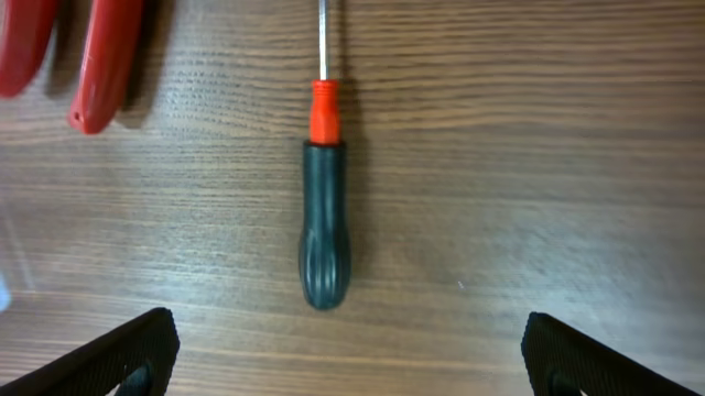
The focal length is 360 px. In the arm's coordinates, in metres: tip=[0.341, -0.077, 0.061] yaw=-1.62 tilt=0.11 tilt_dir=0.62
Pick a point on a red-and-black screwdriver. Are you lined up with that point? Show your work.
Red-and-black screwdriver: at (324, 254)
Spot straight below the gripper: (361, 221)
Gap right in the picture ≈ -0.014 m
Gap up in the picture ≈ -0.008 m
Picture right, in the arm's axes = (cos(yaw), sin(yaw)) = (cos(-1.62), sin(-1.62)) = (-0.049, -0.999)
Picture up, in the arm's axes = (-sin(yaw), cos(yaw)) = (0.999, -0.049)
Move = gap right · picture right + gap up · picture up = -0.014 · (-0.049, -0.999) + (-0.008) · (0.999, -0.049) = (-0.007, 0.014) m
Goal = tip + move = (0.341, -0.077) + (-0.007, 0.014) = (0.334, -0.063) m
Length of the move = √((-0.007)² + 0.014²) = 0.016 m
Lined up (within 0.02 m)? 0.016 < 0.02, so yes
